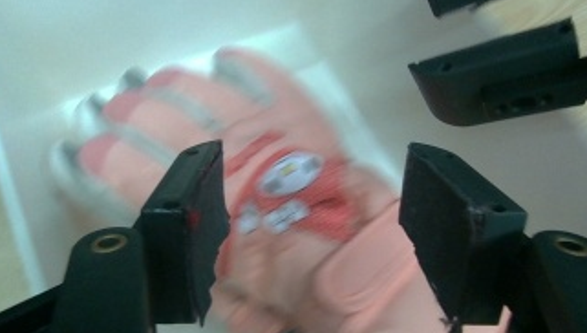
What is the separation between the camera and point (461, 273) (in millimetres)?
76

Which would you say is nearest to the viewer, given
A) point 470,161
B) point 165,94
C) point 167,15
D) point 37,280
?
point 37,280

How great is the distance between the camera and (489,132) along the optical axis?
8.46 inches

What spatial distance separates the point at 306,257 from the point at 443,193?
0.080 metres

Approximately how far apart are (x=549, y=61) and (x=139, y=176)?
0.480 ft

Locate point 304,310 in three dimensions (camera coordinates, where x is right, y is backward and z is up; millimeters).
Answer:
(4, -151, -54)

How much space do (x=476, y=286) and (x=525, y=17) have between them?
421mm

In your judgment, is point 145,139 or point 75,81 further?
point 75,81

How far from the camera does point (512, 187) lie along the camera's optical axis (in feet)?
0.707

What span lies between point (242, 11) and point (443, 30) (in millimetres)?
160

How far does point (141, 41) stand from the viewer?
10.92 inches

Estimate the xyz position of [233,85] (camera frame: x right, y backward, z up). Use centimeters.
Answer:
(-3.0, -19.6, 4.0)

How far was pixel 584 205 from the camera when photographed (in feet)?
0.606

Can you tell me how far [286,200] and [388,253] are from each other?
0.148 feet

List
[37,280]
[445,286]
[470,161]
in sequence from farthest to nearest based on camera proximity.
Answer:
[470,161] → [37,280] → [445,286]

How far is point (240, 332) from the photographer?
0.572ft

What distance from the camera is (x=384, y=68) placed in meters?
0.272

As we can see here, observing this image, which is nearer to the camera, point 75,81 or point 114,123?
point 114,123

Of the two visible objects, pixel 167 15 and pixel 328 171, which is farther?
pixel 167 15

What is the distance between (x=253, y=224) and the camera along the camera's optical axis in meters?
0.163

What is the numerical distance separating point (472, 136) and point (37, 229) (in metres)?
0.215

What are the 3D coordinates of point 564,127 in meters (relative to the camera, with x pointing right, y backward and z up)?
(0.119, -0.178, 0.017)

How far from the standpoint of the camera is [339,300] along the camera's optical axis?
0.469 feet
